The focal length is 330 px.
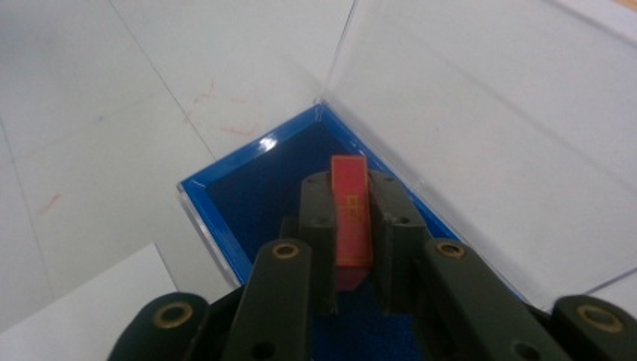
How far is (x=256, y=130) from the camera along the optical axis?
187 millimetres

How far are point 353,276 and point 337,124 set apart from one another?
0.303 feet

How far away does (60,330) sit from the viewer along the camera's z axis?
13.7cm

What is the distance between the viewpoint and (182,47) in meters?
0.224

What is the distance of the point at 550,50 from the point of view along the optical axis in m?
0.217

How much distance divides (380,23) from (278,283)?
22.3 centimetres

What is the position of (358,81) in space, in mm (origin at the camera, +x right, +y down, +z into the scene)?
(25, -61, 204)

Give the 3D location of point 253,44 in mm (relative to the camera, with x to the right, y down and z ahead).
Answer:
(-44, -93, 224)

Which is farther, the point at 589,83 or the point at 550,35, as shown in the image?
the point at 550,35

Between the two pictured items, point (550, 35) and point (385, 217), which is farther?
point (550, 35)

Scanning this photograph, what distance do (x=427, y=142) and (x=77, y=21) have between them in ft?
0.866

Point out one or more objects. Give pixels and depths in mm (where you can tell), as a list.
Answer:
- thin red tile (350, 218): 91 mm
- clear lid (480, 136)
- shallow box (224, 181): 152 mm

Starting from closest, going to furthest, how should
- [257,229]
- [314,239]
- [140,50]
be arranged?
[314,239] → [257,229] → [140,50]

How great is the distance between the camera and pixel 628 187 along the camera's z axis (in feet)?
0.541

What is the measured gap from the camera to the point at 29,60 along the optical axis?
21.9 cm

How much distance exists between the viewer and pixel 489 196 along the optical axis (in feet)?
0.538

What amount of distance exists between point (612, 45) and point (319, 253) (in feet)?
0.867

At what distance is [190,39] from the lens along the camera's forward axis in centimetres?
22.8
